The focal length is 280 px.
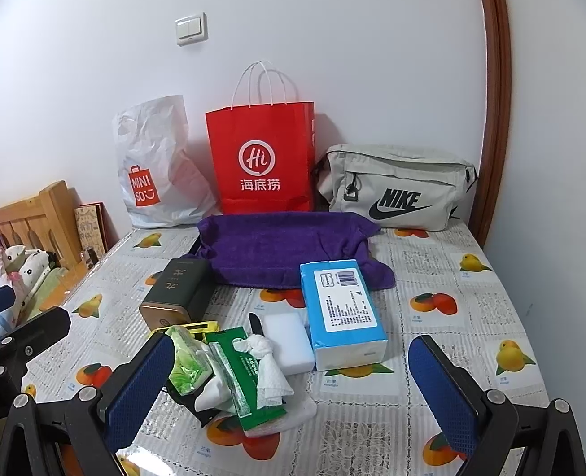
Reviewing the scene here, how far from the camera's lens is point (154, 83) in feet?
2.087

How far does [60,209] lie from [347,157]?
1.037 m

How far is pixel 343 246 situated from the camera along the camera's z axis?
21.53 inches

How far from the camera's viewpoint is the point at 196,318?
381mm

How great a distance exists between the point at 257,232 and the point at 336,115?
0.353m

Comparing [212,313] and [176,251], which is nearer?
[212,313]

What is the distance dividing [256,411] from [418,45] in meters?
0.805

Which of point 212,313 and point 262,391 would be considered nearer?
point 262,391

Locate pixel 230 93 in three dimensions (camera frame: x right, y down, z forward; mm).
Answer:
(-162, -383, 644)

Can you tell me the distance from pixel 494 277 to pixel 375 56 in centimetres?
57.2

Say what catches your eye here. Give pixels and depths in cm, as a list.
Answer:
- blue tissue pack (339, 306): 33.9 cm
- crumpled white tissue (264, 357): 29.4 cm
- white sponge (288, 339): 32.6 cm

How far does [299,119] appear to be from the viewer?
549 mm

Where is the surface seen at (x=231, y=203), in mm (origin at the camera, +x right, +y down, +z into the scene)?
(-152, -88, 677)

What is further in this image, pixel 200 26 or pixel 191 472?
pixel 200 26

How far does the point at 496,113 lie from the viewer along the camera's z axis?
0.525 m

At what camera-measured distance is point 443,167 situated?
55.2 cm

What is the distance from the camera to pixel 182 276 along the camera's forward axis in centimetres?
40.1

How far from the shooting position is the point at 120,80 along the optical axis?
24.76 inches
